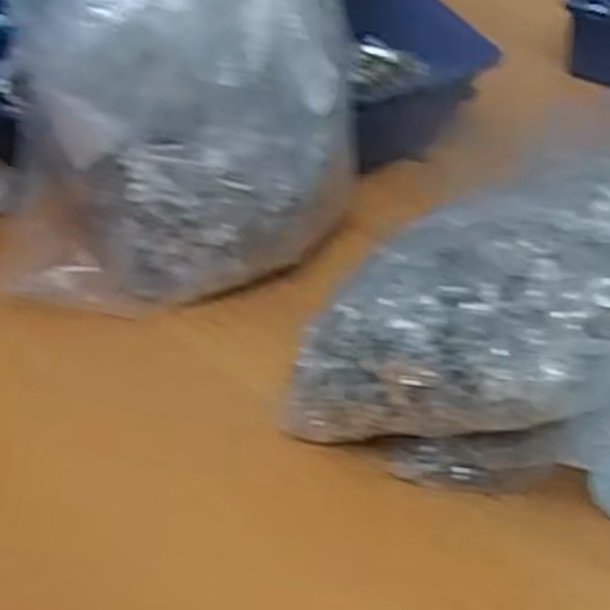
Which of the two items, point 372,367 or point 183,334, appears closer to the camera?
point 372,367

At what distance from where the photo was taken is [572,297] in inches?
17.48

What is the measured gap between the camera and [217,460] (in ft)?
1.75

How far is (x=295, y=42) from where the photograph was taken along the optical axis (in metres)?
0.56

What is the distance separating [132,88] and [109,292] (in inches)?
4.76

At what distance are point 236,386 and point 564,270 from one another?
207mm

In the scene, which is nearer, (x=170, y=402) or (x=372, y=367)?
(x=372, y=367)

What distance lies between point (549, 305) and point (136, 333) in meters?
0.25

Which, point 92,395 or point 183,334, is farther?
point 183,334

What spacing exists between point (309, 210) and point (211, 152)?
69 millimetres

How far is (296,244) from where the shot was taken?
60.7cm

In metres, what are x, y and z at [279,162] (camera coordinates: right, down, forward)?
(-0.014, -0.080, 0.573)

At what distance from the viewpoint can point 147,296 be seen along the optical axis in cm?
60.2

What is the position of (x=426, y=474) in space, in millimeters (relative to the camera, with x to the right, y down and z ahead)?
(65, 91, 515)

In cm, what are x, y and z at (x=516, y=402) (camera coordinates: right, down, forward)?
(9.0, 4.1, 41.0)

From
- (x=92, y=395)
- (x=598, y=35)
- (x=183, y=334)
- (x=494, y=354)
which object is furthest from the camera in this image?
(x=598, y=35)

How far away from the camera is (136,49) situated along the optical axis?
0.58m

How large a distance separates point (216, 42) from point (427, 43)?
0.26 m

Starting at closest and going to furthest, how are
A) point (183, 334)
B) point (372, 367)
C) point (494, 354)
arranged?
point (494, 354), point (372, 367), point (183, 334)

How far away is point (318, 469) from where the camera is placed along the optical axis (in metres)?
0.54

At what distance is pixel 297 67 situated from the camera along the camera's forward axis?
562 mm

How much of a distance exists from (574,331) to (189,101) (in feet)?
0.84

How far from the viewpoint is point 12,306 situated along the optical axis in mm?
560
